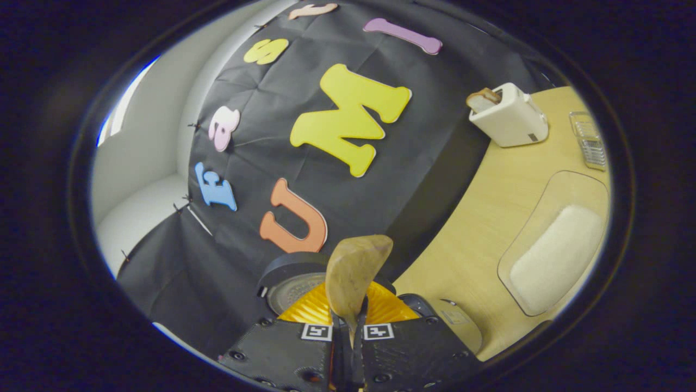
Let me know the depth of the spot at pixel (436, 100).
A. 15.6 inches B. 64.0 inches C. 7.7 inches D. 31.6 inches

A. 15.6 inches

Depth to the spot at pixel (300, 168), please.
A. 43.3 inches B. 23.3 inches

B. 23.3 inches

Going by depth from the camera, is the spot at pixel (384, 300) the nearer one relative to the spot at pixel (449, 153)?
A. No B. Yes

B. Yes

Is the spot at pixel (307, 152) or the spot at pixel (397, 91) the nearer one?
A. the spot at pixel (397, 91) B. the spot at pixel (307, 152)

A. the spot at pixel (397, 91)

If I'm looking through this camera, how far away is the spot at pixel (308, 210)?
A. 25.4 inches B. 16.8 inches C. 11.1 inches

A. 25.4 inches

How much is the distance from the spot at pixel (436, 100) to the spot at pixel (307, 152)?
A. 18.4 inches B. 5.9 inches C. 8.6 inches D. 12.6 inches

A. 18.4 inches

